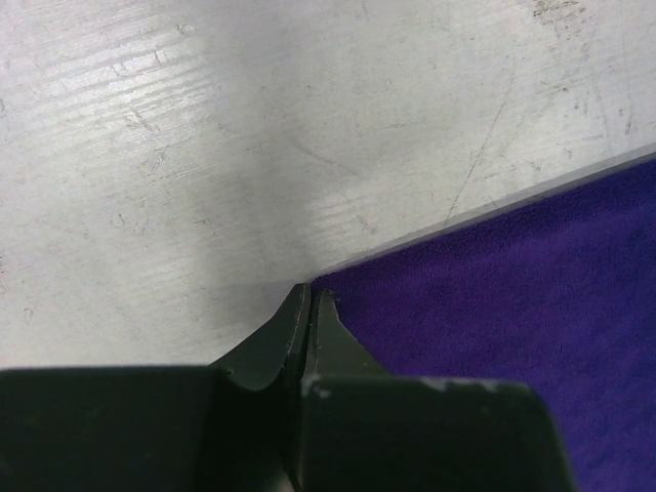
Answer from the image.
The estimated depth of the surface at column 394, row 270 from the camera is 15.3 centimeters.
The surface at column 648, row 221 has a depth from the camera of 15.8 centimeters.
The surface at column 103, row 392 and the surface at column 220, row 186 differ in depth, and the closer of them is the surface at column 103, row 392.
